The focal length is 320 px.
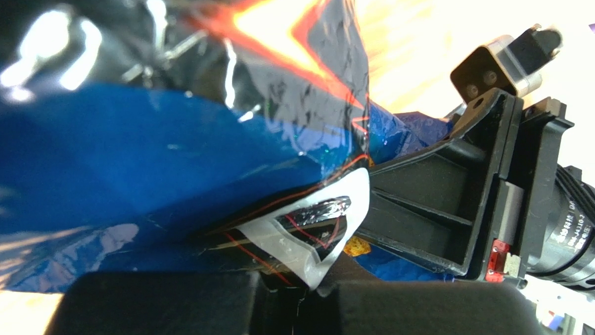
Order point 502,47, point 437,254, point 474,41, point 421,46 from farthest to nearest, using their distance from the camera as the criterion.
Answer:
point 474,41 → point 421,46 → point 502,47 → point 437,254

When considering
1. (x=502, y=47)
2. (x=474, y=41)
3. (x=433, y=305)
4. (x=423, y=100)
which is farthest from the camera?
(x=474, y=41)

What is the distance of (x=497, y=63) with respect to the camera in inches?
7.91

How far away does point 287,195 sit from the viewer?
86mm

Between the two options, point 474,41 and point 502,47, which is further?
point 474,41

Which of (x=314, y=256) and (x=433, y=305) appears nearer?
(x=433, y=305)

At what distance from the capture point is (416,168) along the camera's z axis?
16.2 cm

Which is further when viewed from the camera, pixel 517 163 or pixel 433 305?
pixel 517 163

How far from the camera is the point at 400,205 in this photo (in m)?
0.16

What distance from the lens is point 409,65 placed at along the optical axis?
314mm

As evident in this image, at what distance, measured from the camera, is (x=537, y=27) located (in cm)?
19.4

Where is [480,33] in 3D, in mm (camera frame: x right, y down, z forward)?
(258, -189, 450)

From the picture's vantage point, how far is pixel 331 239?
86 mm

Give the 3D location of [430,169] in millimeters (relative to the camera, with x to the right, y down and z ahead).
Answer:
(68, 1, 163)

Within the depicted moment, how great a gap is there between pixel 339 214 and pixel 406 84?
0.900 feet

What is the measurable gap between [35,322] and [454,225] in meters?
0.19

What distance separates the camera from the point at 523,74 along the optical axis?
193mm

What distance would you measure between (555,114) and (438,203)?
68 millimetres

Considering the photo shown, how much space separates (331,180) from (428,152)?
0.09m

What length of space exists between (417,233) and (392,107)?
0.19 meters

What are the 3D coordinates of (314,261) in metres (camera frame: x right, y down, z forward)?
(0.004, 0.024, 0.082)

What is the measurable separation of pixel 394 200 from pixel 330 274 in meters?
0.09

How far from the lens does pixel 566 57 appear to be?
0.48 m
